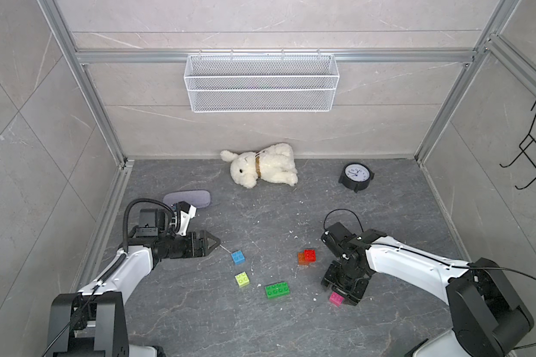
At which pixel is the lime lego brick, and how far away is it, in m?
(242, 279), 0.901 m
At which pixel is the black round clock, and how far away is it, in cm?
(355, 176), 113.2 cm
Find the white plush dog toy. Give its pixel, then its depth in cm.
(275, 161), 107.7 cm
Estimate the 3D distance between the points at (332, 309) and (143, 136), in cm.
89.3
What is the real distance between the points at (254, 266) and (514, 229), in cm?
70.9
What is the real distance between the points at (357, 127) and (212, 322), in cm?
82.7
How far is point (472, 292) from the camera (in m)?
0.451
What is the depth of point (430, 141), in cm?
118.9
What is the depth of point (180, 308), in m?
0.869
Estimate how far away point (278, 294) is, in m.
0.881
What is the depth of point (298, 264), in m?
0.948
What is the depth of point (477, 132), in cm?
96.6
